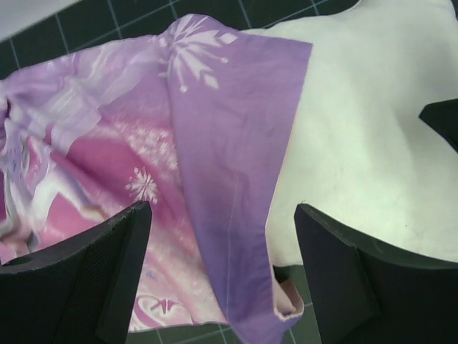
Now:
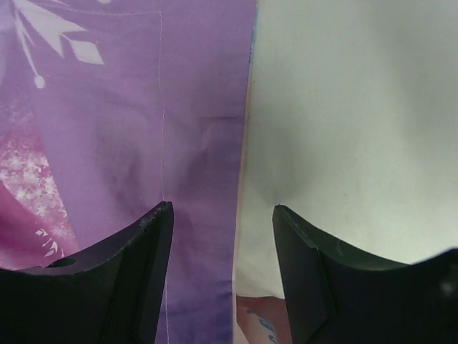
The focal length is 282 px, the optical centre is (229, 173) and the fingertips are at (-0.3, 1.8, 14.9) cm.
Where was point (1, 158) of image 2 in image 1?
[131, 128]
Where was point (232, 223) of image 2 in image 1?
[274, 184]
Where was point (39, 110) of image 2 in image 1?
[177, 102]
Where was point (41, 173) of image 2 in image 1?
[159, 140]
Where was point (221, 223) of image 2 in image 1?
[267, 184]
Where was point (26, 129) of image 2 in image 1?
[151, 115]
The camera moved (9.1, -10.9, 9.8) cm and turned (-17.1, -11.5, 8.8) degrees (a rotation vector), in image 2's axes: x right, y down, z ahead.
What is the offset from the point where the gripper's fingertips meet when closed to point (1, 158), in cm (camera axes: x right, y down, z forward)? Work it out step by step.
In image 1: (131, 128)
Lens distortion: small
Corrected for the turn = (131, 128) rotated by (17.1, 11.5, -8.8) degrees = (173, 52)
Parallax in x = 173 − 1 = 172 px
Pixels from centre = 173 − 229 = -56 px
Depth = (focal length × move right − pixels from centre × move ahead) / parallax = (282 × 9.1 − (-56) × 9.8) / 172 = (2566.2 − (-548.8)) / 172 = 3115 / 172 = 18.1 cm
Right of the camera ≈ -14.9 cm
Down from the camera ≈ -1.0 cm
From the fingertips = (right, down, depth) − fingertips = (-14.9, -1.0, 18.1) − (-0.3, 1.8, 14.9) = (-14.6, -2.8, 3.2) cm
Is that point where the fingertips would close? no
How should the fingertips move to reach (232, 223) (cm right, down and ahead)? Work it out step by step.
In image 1: (274, 184)
Lens distortion: small
Corrected for the turn = (274, 184) rotated by (17.1, 11.5, -8.8) degrees = (332, 84)
Parallax in y = 84 − 223 = -139 px
Pixels from centre = 84 − 173 = -89 px
Depth = (focal length × move down − pixels from centre × move ahead) / parallax = (282 × (-10.9) − (-89) × 9.8) / (-139) = (-3073.8 − (-872.2)) / (-139) = -2201.6 / (-139) = 15.8 cm
Right of the camera = (x − centre x) × depth / focal length = (232 − 229) × 15.8 / 282 = 0.2 cm
Down from the camera = (y − centre y) × depth / focal length = (223 − 173) × 15.8 / 282 = 2.8 cm
From the fingertips = (right, down, depth) − fingertips = (0.2, 2.8, 15.8) − (-0.3, 1.8, 14.9) = (0.5, 1.0, 0.9) cm
Is that point where the fingertips would close? maybe
